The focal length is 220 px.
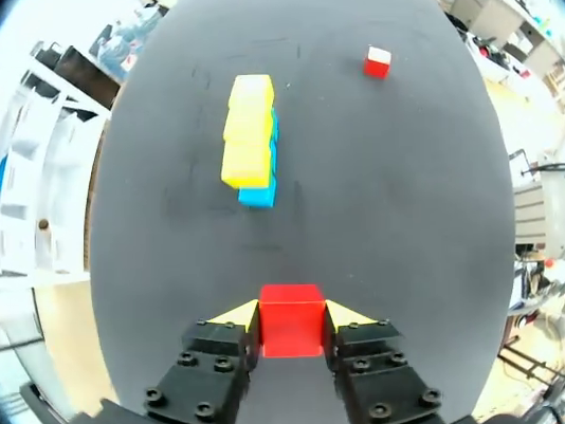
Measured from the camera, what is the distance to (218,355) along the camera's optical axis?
0.061 m

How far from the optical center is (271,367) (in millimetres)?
216

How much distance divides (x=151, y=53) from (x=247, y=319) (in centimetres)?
50.9

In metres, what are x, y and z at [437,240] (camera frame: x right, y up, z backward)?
(0.179, -0.032, -0.211)

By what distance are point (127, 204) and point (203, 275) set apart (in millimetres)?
160

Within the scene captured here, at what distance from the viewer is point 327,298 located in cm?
22.0

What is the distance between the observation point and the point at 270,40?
0.902 ft

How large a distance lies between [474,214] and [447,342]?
0.559 ft

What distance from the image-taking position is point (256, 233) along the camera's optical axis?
0.781 ft

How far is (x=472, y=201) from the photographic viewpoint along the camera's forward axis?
209mm

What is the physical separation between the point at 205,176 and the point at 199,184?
0.013 meters

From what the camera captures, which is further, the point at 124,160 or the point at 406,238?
the point at 124,160

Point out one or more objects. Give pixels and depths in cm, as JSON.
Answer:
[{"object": "red cube", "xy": [290, 319], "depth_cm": 9.4}]

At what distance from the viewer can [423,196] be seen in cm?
21.9

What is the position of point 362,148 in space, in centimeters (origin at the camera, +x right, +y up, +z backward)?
(9.0, 7.3, -23.5)

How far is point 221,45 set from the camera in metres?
0.286

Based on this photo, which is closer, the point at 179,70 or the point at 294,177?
the point at 294,177

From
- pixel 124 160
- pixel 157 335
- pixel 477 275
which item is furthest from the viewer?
pixel 124 160
